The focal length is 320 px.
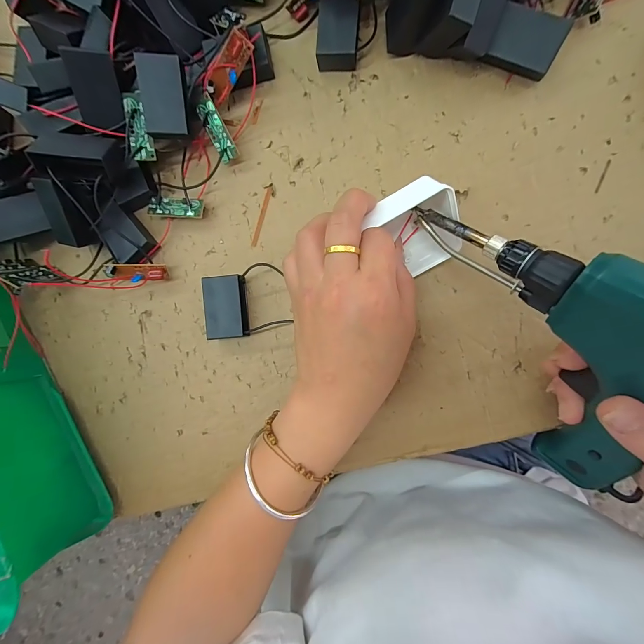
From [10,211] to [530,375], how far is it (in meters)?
0.408

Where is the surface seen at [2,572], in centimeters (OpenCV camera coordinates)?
(-17.6, 13.8, 17.4)

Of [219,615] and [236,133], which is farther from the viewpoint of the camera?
[236,133]

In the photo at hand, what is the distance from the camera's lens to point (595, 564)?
6.74 inches

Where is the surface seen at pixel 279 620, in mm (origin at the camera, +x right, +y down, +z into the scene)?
(-29, 199, 212)

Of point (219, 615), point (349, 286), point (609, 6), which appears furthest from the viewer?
point (609, 6)

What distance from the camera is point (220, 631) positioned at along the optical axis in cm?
19.0

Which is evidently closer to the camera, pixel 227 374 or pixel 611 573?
pixel 611 573

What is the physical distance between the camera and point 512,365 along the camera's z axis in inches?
9.04

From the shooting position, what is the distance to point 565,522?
205mm

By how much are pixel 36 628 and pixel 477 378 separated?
1.931 meters

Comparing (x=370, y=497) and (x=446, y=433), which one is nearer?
(x=446, y=433)

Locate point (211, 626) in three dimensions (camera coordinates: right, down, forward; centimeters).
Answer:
(-6.5, 17.9, 18.7)

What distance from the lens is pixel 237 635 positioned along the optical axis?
197 millimetres

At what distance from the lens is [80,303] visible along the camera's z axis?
27.2 centimetres

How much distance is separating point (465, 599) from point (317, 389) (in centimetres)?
13.3

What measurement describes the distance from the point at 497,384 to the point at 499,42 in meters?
0.230

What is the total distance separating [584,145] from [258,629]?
1.281 feet

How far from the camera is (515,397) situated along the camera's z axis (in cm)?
23.1

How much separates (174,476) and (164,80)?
0.295 m

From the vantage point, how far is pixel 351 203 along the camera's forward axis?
0.173m

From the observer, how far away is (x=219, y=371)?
0.842 feet

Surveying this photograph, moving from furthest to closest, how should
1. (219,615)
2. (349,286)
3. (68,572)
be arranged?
(68,572), (219,615), (349,286)
